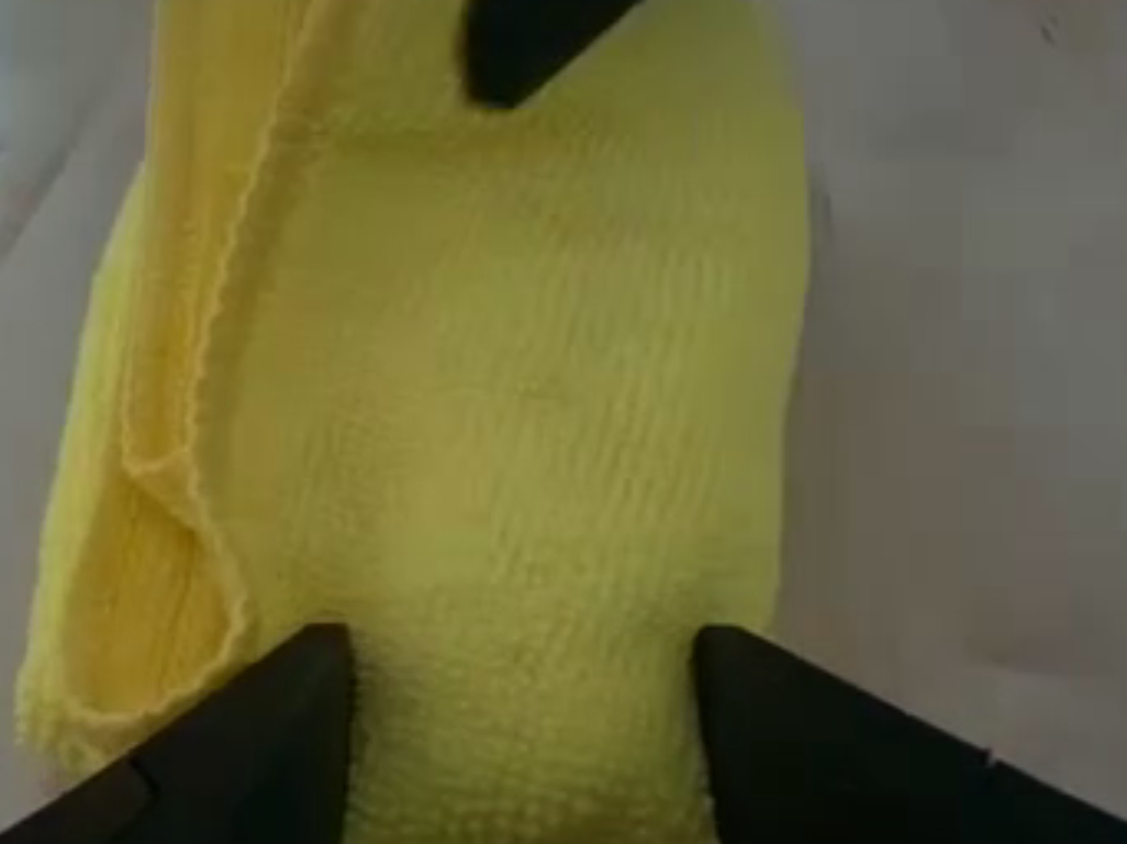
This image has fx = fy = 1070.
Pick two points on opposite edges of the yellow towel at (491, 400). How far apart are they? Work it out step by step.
Real size: about 8.3 cm
Endpoints: (86, 322), (781, 456)
Size in the image = sqrt((781 - 86)^2 + (456 - 322)^2) = 708 px
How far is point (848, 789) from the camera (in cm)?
7.5
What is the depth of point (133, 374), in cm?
11.4
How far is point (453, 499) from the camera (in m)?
0.108
